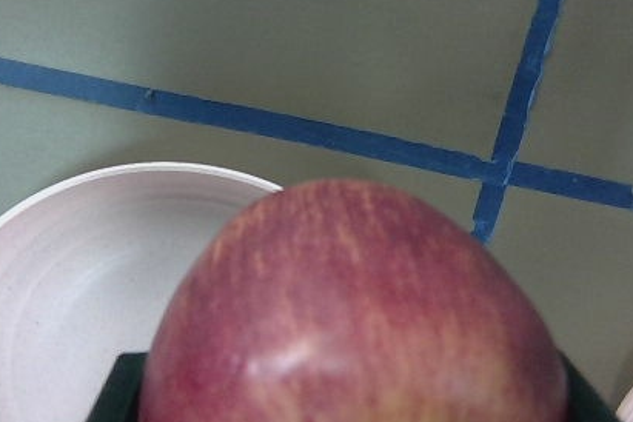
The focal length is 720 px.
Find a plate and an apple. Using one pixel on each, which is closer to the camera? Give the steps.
Plate: at (65, 287), depth: about 28.8 cm
Apple: at (353, 399), depth: about 9.8 cm
Comparison: 9.8 < 28.8
Closer to the camera: apple
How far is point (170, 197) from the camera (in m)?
0.27
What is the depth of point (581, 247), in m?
0.29
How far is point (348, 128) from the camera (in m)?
0.28
